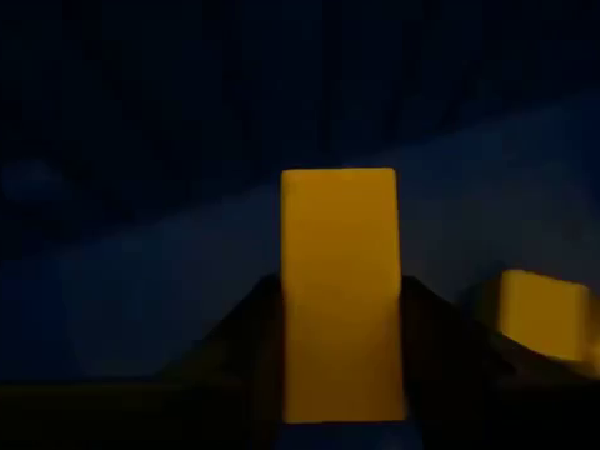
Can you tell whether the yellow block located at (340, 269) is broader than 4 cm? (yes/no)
No

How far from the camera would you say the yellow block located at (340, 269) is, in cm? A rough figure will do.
9 cm

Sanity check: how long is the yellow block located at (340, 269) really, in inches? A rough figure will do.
2 in

